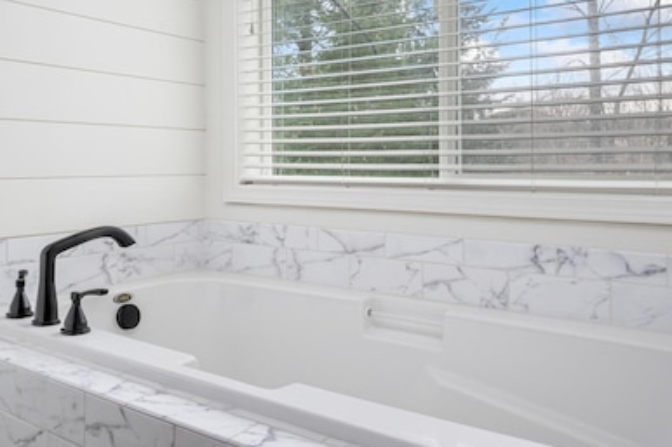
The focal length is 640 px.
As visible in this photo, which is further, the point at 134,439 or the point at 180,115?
the point at 180,115

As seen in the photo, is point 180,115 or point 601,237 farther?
point 180,115

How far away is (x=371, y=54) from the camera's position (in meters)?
2.27

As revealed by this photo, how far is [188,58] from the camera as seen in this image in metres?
2.53

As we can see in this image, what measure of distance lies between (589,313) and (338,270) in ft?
2.72

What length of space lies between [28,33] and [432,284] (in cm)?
150

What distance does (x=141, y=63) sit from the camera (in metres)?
2.32

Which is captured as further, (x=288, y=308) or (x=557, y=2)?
(x=288, y=308)

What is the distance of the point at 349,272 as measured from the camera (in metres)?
2.29

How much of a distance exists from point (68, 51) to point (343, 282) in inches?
48.2

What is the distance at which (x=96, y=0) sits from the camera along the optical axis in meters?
2.12

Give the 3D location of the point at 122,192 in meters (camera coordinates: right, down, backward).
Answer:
(-0.78, -0.11, -2.29)

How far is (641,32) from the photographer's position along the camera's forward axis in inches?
69.3

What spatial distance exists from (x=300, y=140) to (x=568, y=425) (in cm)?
133

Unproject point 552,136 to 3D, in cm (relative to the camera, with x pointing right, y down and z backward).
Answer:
(62, -26, -190)

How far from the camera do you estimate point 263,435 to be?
3.67 ft

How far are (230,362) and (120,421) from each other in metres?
1.16

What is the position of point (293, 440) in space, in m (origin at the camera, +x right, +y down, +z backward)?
(-0.07, 0.36, -1.11)

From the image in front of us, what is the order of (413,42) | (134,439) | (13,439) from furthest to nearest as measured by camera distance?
(413,42) → (13,439) → (134,439)

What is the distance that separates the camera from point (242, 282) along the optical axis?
2.41 m

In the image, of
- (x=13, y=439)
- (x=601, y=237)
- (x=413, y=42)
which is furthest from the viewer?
(x=413, y=42)

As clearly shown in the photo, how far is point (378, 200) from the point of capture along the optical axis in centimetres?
222

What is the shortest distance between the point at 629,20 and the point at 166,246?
5.75 feet
